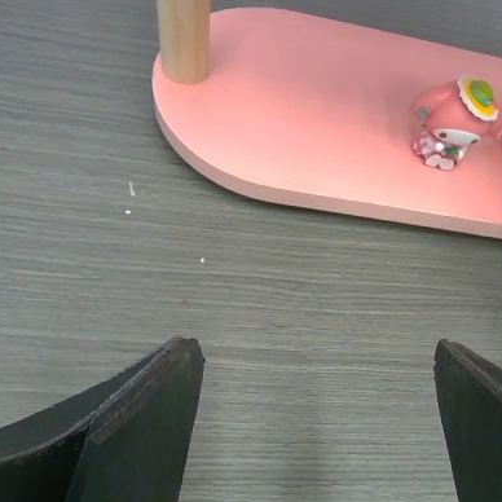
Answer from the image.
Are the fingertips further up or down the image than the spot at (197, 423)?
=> Up
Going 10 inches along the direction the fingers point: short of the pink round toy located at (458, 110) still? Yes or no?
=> No
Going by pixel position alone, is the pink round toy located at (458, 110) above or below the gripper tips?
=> Above
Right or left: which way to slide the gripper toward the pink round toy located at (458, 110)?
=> Right
